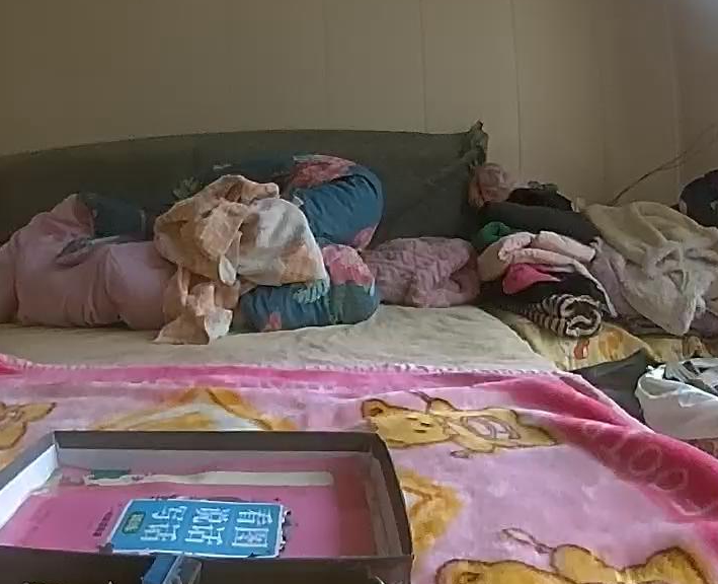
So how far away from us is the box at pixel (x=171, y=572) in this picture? 0.9 ft
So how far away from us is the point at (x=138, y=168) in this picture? 7.3 ft
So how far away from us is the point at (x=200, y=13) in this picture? 7.8 ft
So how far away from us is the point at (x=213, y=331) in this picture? 4.2 ft
